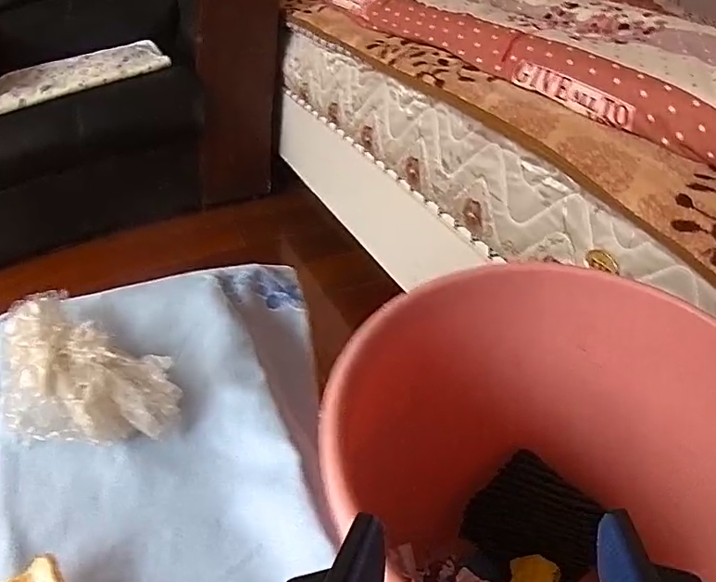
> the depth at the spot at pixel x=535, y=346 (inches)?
12.0 in
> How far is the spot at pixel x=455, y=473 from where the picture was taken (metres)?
0.339 m
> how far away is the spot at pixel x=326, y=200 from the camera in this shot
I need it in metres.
1.226 m
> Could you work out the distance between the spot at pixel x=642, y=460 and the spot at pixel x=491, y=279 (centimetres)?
15.2 cm
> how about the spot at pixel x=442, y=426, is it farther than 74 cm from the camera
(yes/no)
No
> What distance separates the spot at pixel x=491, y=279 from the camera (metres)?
0.280 m
